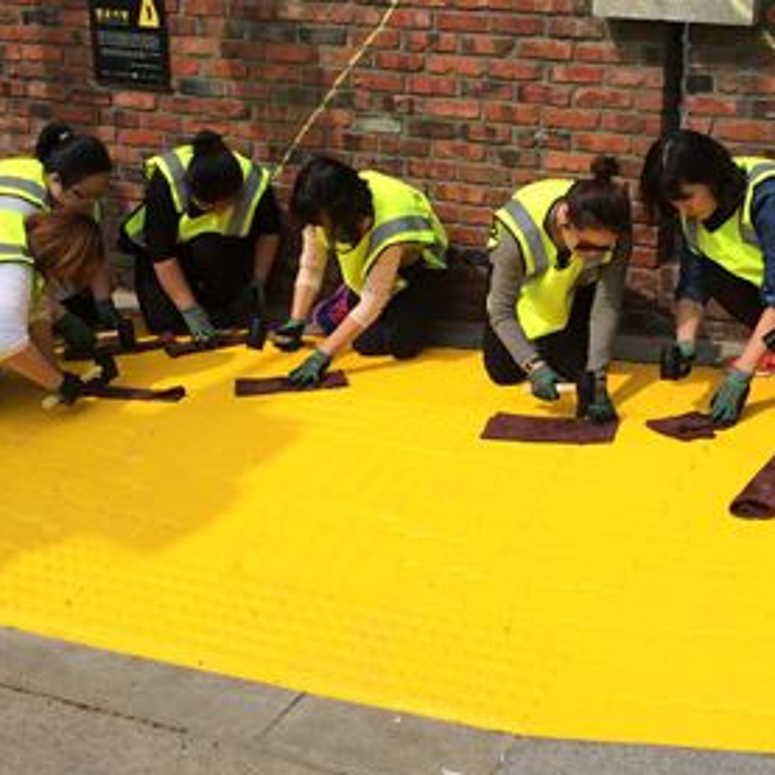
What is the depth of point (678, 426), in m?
4.270
